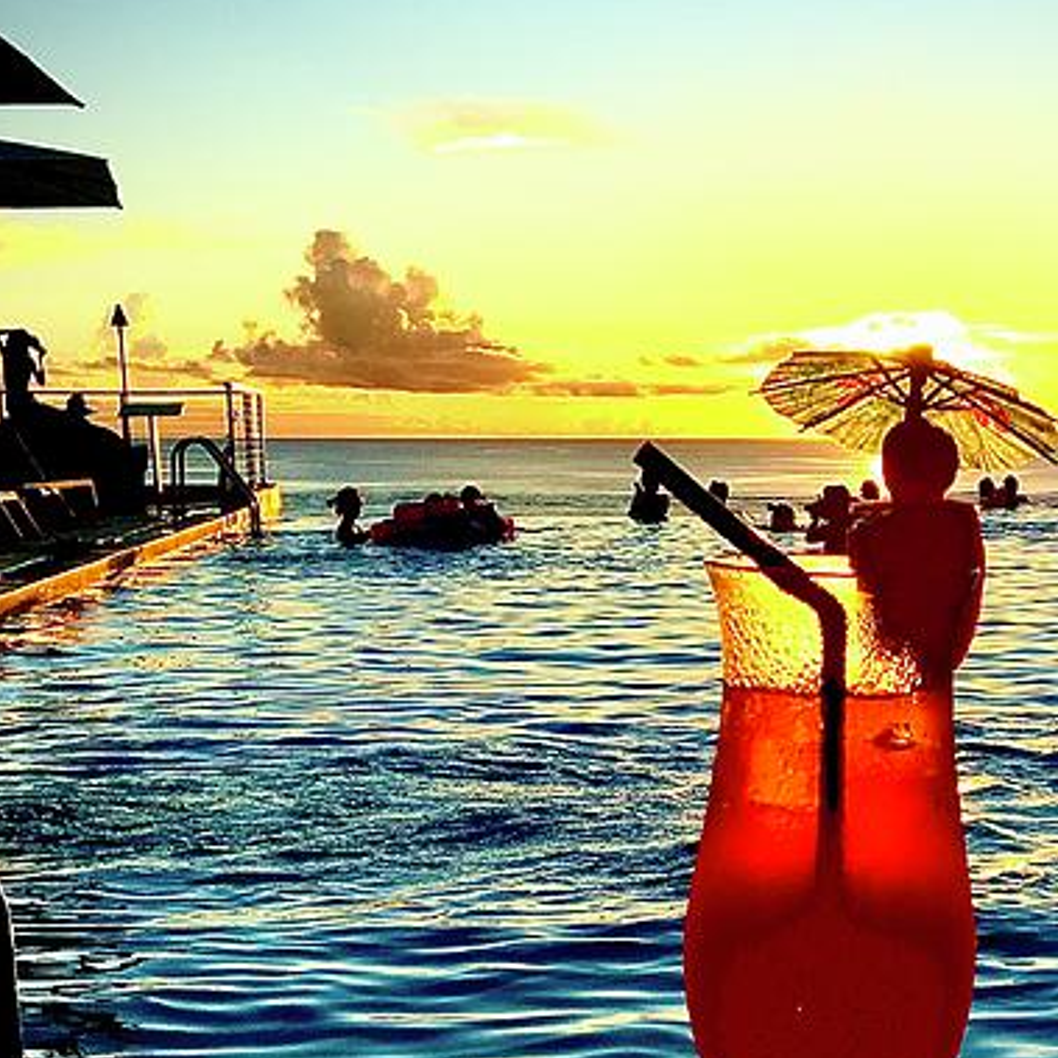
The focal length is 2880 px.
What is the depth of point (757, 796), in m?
0.667
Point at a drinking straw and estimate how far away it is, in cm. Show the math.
Pixel: (788, 584)
Edge pixels: (654, 442), (841, 805)
Size in pixels = sqrt((841 - 654)^2 + (805 - 442)^2) = 408 px
Actual size ≈ 9.1 cm
Depth = focal length * actual size / size in pixels = 2880 * 9.1 / 408 = 64.2 cm
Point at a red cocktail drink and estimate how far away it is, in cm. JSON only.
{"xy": [824, 975], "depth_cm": 65.7}
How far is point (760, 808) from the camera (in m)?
0.667
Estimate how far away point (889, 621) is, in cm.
65.8
